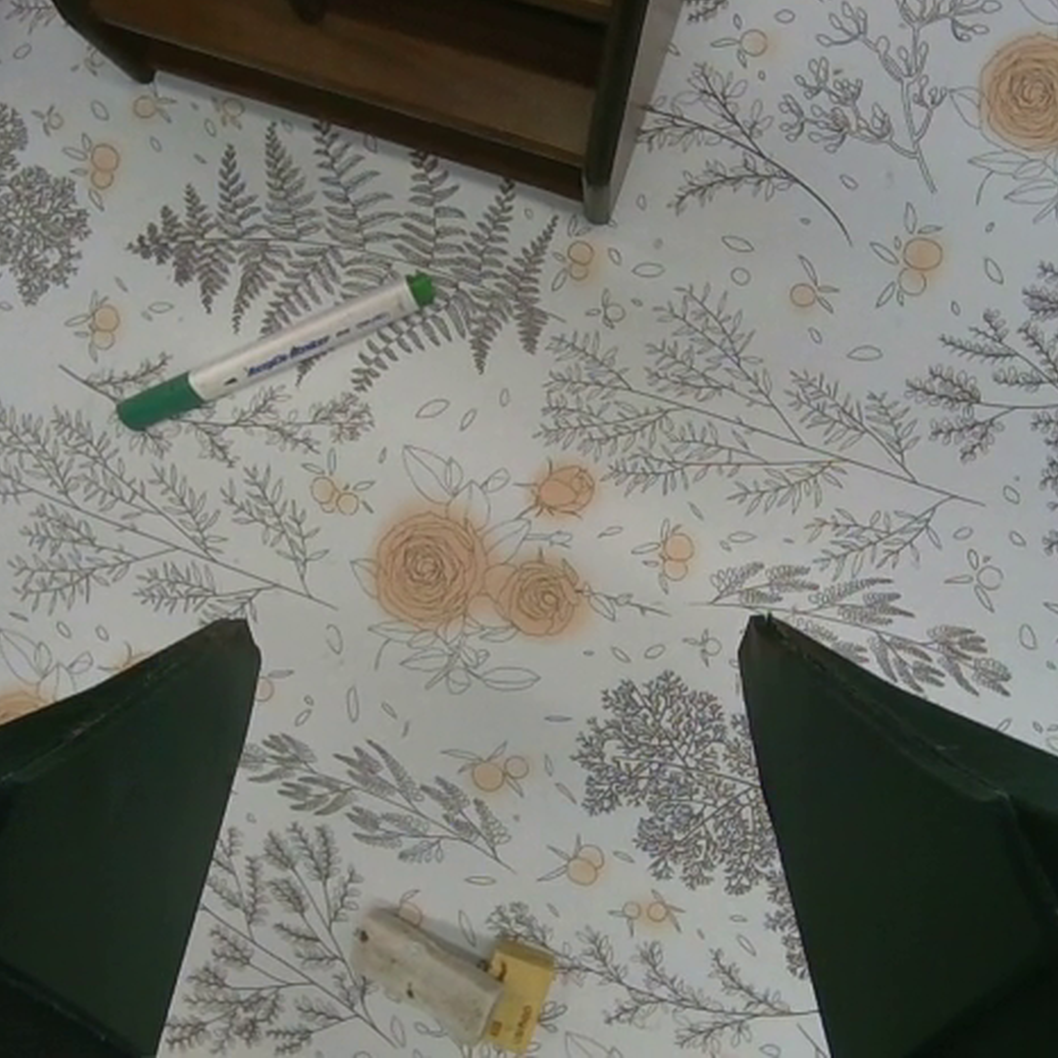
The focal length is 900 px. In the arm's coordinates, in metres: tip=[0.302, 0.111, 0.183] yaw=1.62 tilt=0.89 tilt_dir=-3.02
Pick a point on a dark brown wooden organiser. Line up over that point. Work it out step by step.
Dark brown wooden organiser: at (516, 71)
Going straight down, the gripper lands at: (549, 583)
Error right in the image ~ -0.007 m
Error up in the image ~ 0.159 m
Image right, in the arm's axes = (cos(yaw), sin(yaw)) = (cos(1.62), sin(1.62)) = (-0.049, 0.999)
Image up, in the arm's axes = (-sin(yaw), cos(yaw)) = (-0.999, -0.049)
Move = error right * image right + error up * image up = -0.007 * (-0.049, 0.999) + 0.159 * (-0.999, -0.049) = (-0.158, -0.015) m
Goal = tip + move = (0.302, 0.111) + (-0.158, -0.015) = (0.144, 0.096) m
Distance to move = sqrt((-0.158)**2 + (-0.015)**2) = 0.159 m
Lined up to begin with (within 0.02 m)? 0.159 >= 0.02, so no
